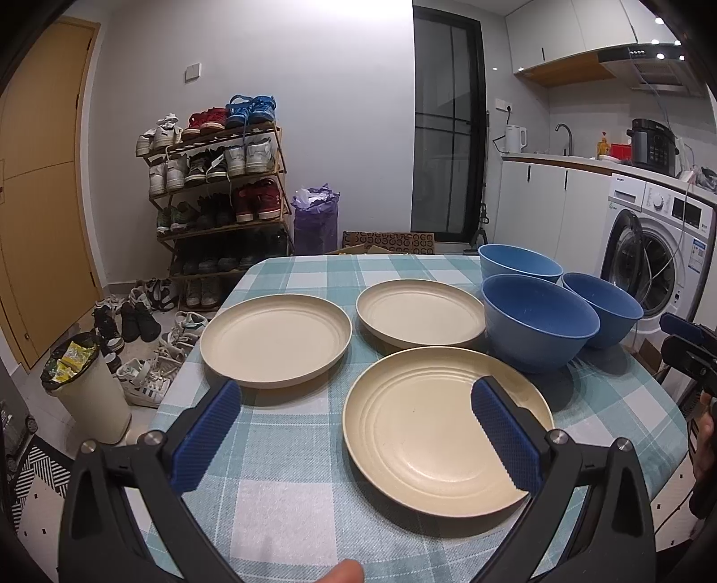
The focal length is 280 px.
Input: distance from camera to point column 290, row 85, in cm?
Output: 103.5 centimeters
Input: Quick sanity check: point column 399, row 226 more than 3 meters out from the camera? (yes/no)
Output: no
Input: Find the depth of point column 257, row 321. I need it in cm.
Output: 38.3 centimeters
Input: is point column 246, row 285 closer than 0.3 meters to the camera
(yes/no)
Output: no
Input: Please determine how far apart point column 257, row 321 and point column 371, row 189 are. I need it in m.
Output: 1.130 meters
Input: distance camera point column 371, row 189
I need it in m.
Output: 1.326 meters
